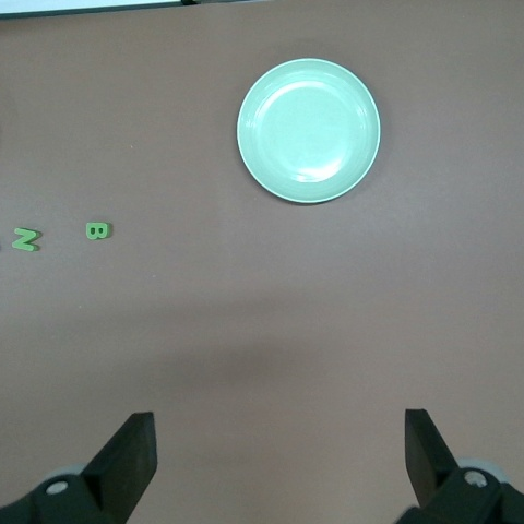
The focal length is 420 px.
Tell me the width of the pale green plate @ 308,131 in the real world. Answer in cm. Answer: 20
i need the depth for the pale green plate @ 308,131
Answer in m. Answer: 0.60
